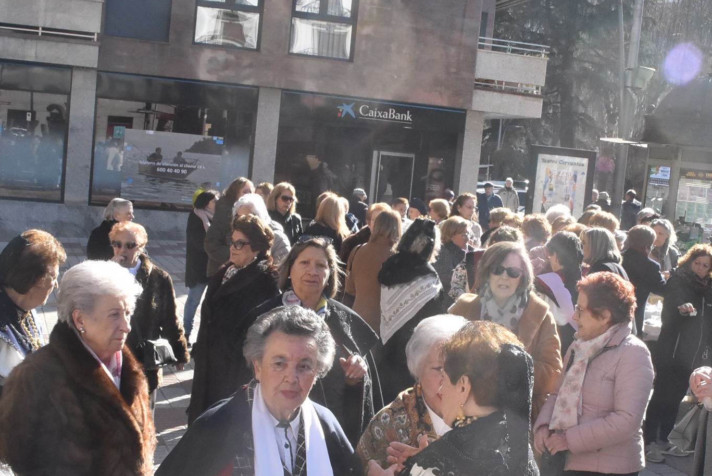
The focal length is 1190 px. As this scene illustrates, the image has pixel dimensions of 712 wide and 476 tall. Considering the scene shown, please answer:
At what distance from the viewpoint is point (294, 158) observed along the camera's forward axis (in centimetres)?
2887

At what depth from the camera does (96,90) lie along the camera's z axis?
90.0ft

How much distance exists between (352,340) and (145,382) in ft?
5.98

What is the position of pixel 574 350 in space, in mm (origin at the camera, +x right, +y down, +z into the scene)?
(1089, 558, 5853)

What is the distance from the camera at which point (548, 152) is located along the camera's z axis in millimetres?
21522

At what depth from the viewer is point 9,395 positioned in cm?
410

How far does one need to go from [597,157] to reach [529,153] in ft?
18.4

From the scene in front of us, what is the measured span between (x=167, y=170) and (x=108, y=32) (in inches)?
129

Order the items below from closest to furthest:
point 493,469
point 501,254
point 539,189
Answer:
point 493,469
point 501,254
point 539,189

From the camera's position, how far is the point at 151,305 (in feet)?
27.1

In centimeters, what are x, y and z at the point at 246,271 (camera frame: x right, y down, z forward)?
(-61, 19, 679)

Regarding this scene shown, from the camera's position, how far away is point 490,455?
364cm

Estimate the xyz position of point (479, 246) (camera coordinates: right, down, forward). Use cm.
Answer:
(133, 9, 1272)

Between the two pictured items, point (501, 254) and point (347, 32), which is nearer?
point (501, 254)

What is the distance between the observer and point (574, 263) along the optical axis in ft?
28.5

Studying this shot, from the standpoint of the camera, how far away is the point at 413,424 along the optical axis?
14.6 feet

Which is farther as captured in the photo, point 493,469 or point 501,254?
point 501,254

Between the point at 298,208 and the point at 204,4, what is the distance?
5.04 meters

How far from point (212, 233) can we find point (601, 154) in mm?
18099

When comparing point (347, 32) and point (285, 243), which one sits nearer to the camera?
point (285, 243)

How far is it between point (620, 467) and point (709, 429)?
476 mm

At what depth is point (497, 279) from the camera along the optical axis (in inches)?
263

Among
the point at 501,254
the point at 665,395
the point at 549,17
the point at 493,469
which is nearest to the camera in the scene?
the point at 493,469
